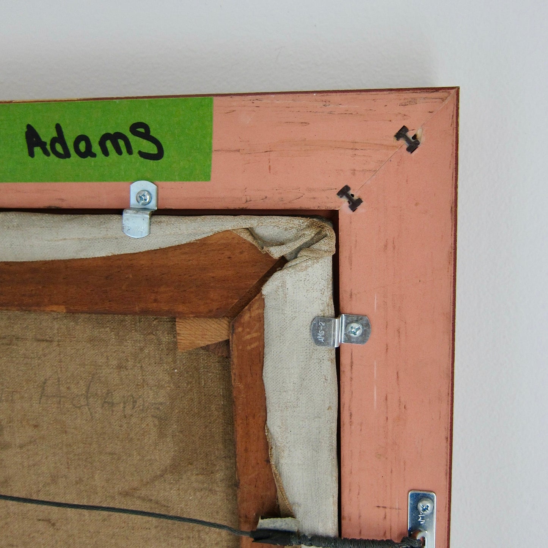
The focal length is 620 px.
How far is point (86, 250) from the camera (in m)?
0.334
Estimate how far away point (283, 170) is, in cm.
31.4
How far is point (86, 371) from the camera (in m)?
0.370
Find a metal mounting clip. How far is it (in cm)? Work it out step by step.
Position in the image: (340, 330)
Edge pixels: (311, 332), (370, 328)
Apparent span = √((370 − 311)² + (332 − 328)²) = 59 px
Physical span ≈ 3.1 cm
Depth = focal length × physical span / apparent span = 620 × 3.1 / 59 = 32.6 cm
